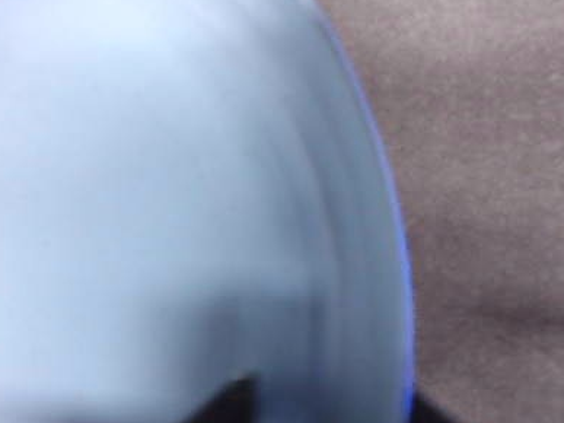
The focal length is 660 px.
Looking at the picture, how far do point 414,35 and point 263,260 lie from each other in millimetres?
150

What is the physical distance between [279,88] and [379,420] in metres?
0.074

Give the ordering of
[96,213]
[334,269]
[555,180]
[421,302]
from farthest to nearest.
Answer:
[421,302] → [555,180] → [96,213] → [334,269]

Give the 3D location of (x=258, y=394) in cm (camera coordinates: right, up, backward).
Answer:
(-0.5, -3.9, -14.0)

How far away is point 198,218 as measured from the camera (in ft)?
0.508

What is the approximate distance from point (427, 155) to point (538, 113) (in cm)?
4.3

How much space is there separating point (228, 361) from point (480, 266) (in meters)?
0.126

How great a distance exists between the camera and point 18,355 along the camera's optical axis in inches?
6.57

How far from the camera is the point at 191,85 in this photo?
0.154 m

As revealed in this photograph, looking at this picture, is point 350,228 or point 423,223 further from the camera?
point 423,223

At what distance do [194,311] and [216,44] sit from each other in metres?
0.061

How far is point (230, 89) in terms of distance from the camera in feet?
0.488

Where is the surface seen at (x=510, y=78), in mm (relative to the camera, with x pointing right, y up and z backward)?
(82, 48, -237)

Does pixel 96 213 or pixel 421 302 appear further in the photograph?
pixel 421 302

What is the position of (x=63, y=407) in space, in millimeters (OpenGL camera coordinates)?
(-53, -48, -161)

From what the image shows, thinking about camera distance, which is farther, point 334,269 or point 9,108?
point 9,108

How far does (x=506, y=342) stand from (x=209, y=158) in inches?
5.44

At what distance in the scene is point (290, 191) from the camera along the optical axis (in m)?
0.145

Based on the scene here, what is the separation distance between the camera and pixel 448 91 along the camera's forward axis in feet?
0.825

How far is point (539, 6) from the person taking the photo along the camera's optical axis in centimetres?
23.3

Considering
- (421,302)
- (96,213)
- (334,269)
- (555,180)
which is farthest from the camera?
(421,302)

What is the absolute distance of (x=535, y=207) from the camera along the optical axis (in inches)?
8.99

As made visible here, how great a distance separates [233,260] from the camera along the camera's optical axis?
152 millimetres
